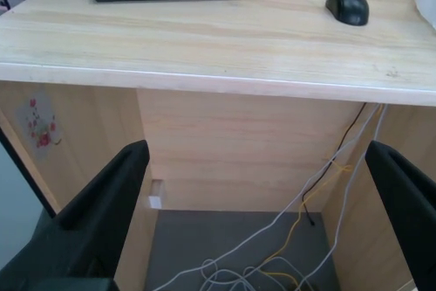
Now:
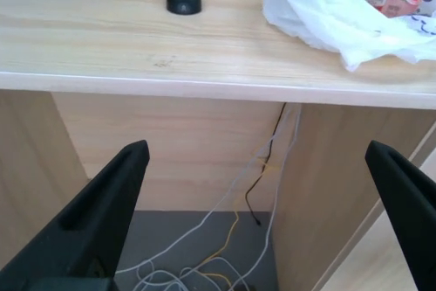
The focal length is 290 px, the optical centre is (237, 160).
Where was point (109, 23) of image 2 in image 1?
[306, 33]
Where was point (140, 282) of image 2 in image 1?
[206, 281]
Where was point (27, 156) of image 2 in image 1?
hidden
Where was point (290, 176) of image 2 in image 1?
[360, 177]
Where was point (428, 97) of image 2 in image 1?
out of view
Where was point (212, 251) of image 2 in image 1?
[271, 250]
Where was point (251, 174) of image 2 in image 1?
[312, 175]
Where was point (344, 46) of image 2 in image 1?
out of view
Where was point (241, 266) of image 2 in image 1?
[302, 266]
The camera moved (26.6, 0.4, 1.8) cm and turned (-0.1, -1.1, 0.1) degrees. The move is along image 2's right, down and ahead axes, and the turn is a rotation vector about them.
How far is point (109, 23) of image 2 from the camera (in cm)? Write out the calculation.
Same point in image 1: (306, 33)
Lens distortion: small
With the camera's turn undone = (306, 33) rotated by (0.1, 1.1, -0.1) degrees = (312, 32)
Shift in x = 312 - 109 = 203 px
Pixels from centre = 312 - 237 = 75 px
Depth = (focal length · move right - pixels from centre · move ahead) / shift = (290 · 26.6 - 75 · 1.8) / 203 = (7714 - 135) / 203 = 7579 / 203 = 37.3 cm
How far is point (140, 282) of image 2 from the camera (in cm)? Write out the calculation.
Same point in image 1: (206, 281)
Lens distortion: small
With the camera's turn undone = (206, 281) rotated by (0.1, 1.1, -0.1) degrees = (212, 280)
Shift in x = 212 - 140 = 72 px
Pixels from centre = 212 - 237 = -25 px
Depth = (focal length · move right - pixels from centre · move ahead) / shift = (290 · 26.6 - (-25) · 1.8) / 72 = (7714 - (-45)) / 72 = 7759 / 72 = 107.8 cm
